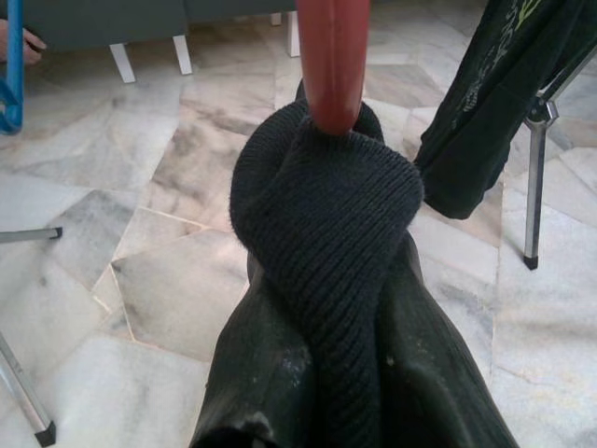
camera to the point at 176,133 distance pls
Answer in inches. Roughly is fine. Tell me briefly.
From where the picture was taken, the point at 176,133 is about 44 in away.
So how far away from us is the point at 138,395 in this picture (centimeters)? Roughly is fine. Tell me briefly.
The camera is separated from the point at 138,395 by 71 cm.
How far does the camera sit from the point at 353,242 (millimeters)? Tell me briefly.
The camera sees the point at 353,242 at a depth of 60 mm.
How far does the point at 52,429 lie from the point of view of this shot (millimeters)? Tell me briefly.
Seen from the camera, the point at 52,429 lies at a depth of 666 mm.
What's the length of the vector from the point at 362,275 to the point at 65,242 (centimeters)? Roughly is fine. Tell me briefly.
The point at 362,275 and the point at 65,242 are 101 cm apart.
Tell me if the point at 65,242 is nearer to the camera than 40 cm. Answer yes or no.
no
